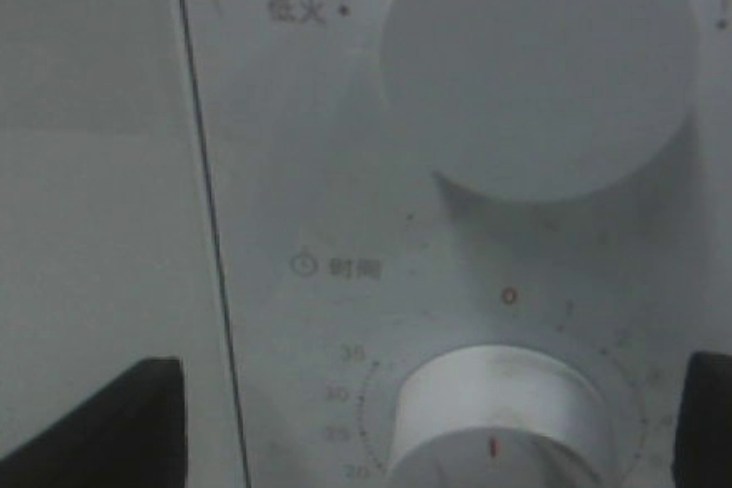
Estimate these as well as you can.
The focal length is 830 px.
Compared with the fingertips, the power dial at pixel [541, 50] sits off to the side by 1.2 centimeters right.
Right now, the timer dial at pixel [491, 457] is 1.2 centimeters from the gripper tips.
